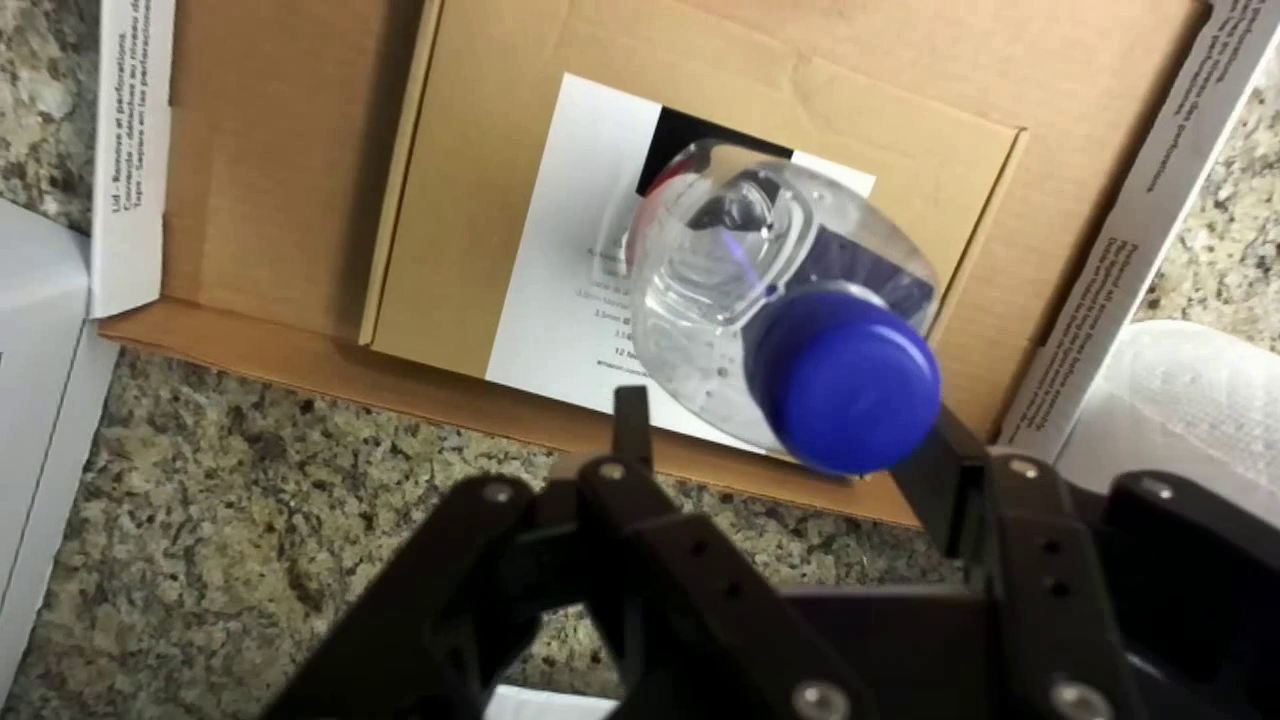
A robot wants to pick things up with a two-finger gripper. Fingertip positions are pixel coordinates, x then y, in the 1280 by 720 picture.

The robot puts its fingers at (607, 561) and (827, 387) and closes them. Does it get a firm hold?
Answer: No

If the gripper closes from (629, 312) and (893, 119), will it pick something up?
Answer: No

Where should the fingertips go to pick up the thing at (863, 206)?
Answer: [[683, 432], [934, 252]]

